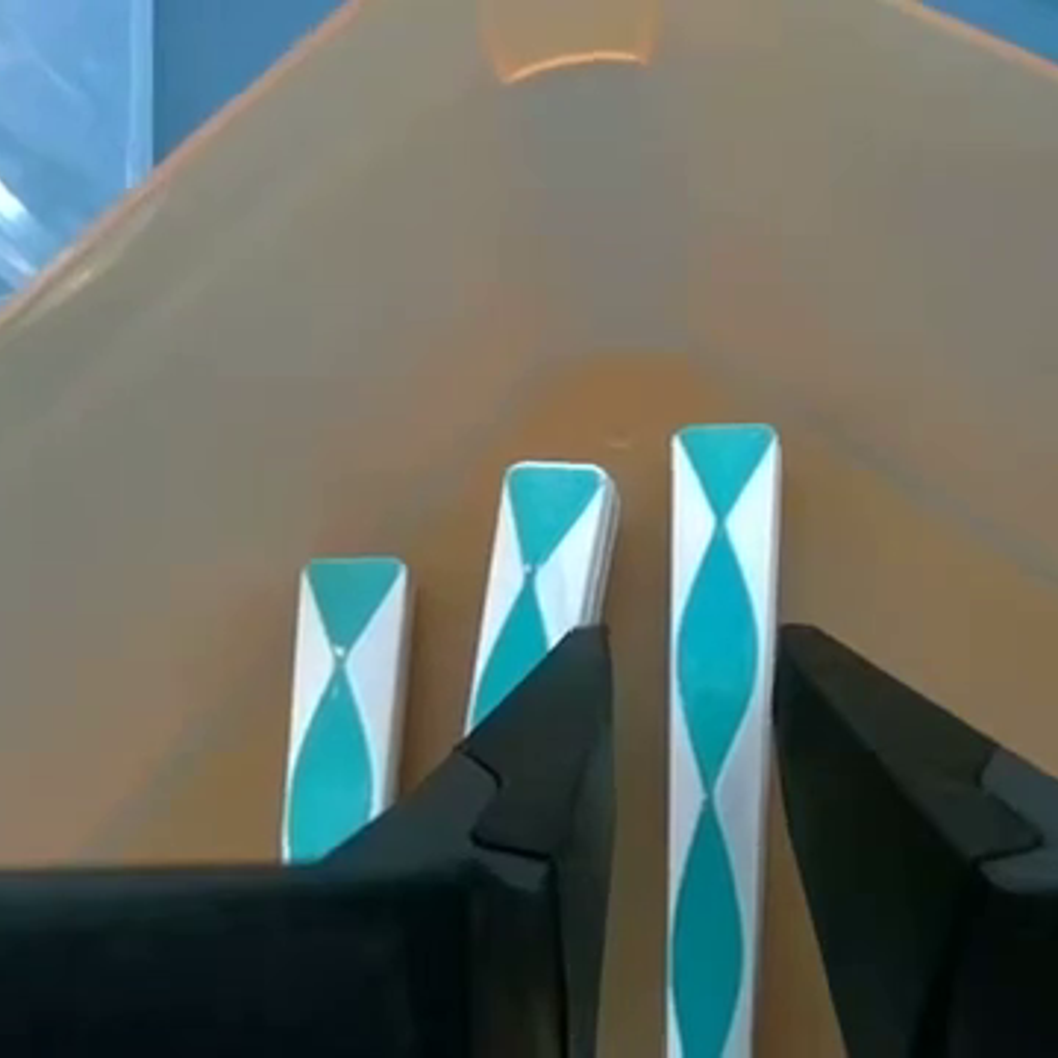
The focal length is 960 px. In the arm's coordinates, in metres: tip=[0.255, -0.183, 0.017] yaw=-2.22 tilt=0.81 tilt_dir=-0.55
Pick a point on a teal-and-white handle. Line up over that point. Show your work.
Teal-and-white handle: at (718, 677)
Where the gripper would land: (683, 697)
Offset right in the image ~ 0.005 m
Offset up in the image ~ 0.002 m
Image right, in the arm's axes = (cos(yaw), sin(yaw)) = (cos(-2.22), sin(-2.22)) = (-0.605, -0.797)
Image up, in the arm's axes = (-sin(yaw), cos(yaw)) = (0.797, -0.605)
Move = offset right * image right + offset up * image up = 0.005 * (-0.605, -0.797) + 0.002 * (0.797, -0.605) = (-0.001, -0.005) m
Target = tip + move = (0.255, -0.183) + (-0.001, -0.005) = (0.254, -0.188) m
Length of the move = sqrt((-0.001)**2 + (-0.005)**2) = 0.005 m
Already lined up (within 0.02 m)? 0.005 < 0.02, so yes
